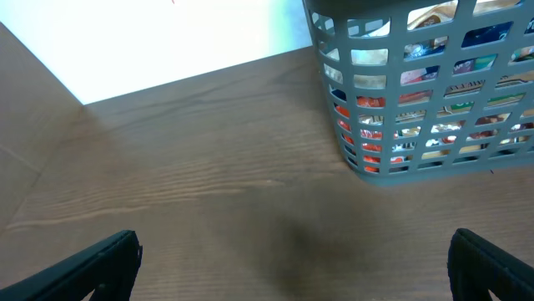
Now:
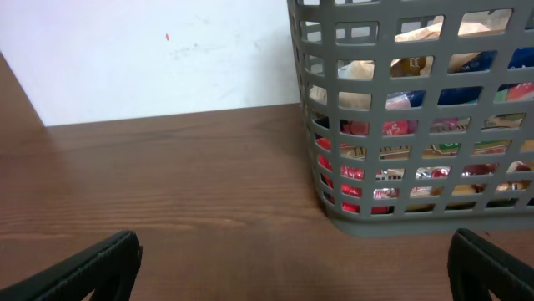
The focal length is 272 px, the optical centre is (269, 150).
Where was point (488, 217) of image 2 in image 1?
[492, 162]
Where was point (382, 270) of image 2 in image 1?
[399, 213]
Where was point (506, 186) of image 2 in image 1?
[509, 140]
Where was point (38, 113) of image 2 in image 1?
[73, 93]
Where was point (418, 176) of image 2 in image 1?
[428, 143]
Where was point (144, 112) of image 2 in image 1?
[167, 77]
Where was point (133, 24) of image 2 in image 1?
out of view
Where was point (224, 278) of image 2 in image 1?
[275, 230]
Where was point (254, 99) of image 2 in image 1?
[271, 48]
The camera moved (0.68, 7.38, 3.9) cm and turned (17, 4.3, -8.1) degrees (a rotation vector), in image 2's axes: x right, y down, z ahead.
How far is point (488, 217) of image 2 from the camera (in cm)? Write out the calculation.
Match in image 1: (492, 162)
Lens distortion: small
Corrected for the turn = (492, 162) rotated by (-17, -4.3, 8.1) degrees = (465, 275)
Parallax in y = 275 − 217 = 58 px
Pixels from centre = 275 − 150 = 125 px
Depth = (focal length × move down − pixels from centre × move ahead) / parallax = (272 × 7.38 − 125 × 3.9) / 58 = (2007.36 − 487.5) / 58 = 1519.86 / 58 = 26.2 cm
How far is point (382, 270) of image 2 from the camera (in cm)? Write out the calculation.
Match in image 1: (399, 213)
Lens distortion: small
Corrected for the turn = (399, 213) rotated by (-17, -4.3, 8.1) degrees = (373, 322)
Parallax in y = 322 − 270 = 52 px
Pixels from centre = 322 − 150 = 172 px
Depth = (focal length × move down − pixels from centre × move ahead) / parallax = (272 × 7.38 − 172 × 3.9) / 52 = (2007.36 − 670.8) / 52 = 1336.56 / 52 = 25.7 cm
